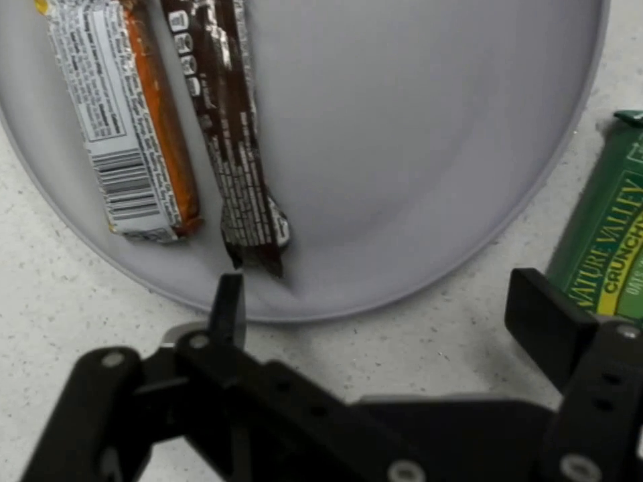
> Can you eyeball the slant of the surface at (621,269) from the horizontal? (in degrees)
3
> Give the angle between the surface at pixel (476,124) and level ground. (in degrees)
3
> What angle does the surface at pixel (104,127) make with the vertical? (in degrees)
84
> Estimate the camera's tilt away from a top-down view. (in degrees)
19
